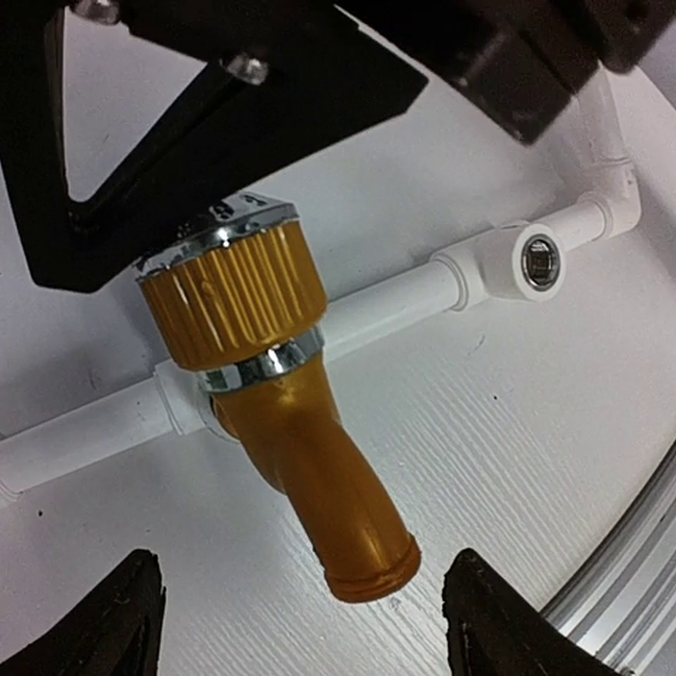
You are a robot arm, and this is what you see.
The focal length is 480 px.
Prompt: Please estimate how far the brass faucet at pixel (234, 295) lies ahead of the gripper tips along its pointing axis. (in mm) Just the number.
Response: 21

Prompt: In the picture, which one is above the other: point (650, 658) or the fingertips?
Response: the fingertips

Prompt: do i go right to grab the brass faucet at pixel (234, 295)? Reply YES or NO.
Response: NO

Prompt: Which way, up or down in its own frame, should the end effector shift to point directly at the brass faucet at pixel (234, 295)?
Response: up

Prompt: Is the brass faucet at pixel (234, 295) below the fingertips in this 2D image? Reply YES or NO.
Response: NO

